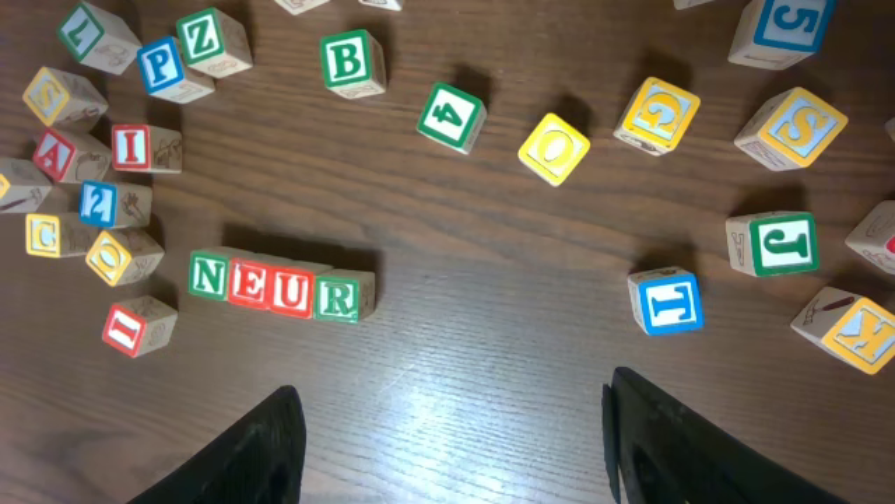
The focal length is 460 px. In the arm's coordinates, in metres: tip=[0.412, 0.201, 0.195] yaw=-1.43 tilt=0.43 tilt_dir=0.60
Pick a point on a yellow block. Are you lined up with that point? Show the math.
Yellow block: pixel (859, 338)
Going straight down, the gripper lands at: (506, 291)
Error right in the picture ≈ 0.181 m
Error up in the picture ≈ -0.014 m
Picture right, in the arm's axes = (cos(yaw), sin(yaw)) = (cos(-1.43), sin(-1.43)) = (0.140, -0.990)
Picture up, in the arm's axes = (-sin(yaw), cos(yaw)) = (0.990, 0.140)
Move = error right × picture right + error up × picture up = 0.181 × (0.140, -0.990) + (-0.014) × (0.990, 0.140) = (0.011, -0.181) m
Goal = tip + move = (0.412, 0.201) + (0.011, -0.181) = (0.423, 0.020) m
Length of the move = √(0.011² + (-0.181)²) = 0.181 m
Lined up (within 0.02 m)? 0.181 ≥ 0.02, so no
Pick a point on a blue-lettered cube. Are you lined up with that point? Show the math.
Blue-lettered cube: pixel (663, 289)
Going straight down, the gripper lands at: (506, 291)
Error right in the picture ≈ 0.087 m
Error up in the picture ≈ 0.008 m
Picture right, in the arm's axes = (cos(yaw), sin(yaw)) = (cos(-1.43), sin(-1.43)) = (0.140, -0.990)
Picture up, in the arm's axes = (-sin(yaw), cos(yaw)) = (0.990, 0.140)
Move = error right × picture right + error up × picture up = 0.087 × (0.140, -0.990) + 0.008 × (0.990, 0.140) = (0.020, -0.085) m
Goal = tip + move = (0.412, 0.201) + (0.020, -0.085) = (0.432, 0.116) m
Length of the move = √(0.020² + (-0.085)²) = 0.087 m
Lined up (within 0.02 m)? 0.087 ≥ 0.02, so no
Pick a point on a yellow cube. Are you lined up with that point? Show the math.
Yellow cube: pixel (554, 149)
Going straight down, the gripper lands at: (506, 291)
Error right in the picture ≈ 0.028 m
Error up in the picture ≈ 0.084 m
Picture right, in the arm's axes = (cos(yaw), sin(yaw)) = (cos(-1.43), sin(-1.43)) = (0.140, -0.990)
Picture up, in the arm's axes = (-sin(yaw), cos(yaw)) = (0.990, 0.140)
Move = error right × picture right + error up × picture up = 0.028 × (0.140, -0.990) + 0.084 × (0.990, 0.140) = (0.087, -0.016) m
Goal = tip + move = (0.412, 0.201) + (0.087, -0.016) = (0.499, 0.185) m
Length of the move = √(0.087² + (-0.016)²) = 0.088 m
Lined up (within 0.02 m)? 0.088 ≥ 0.02, so no
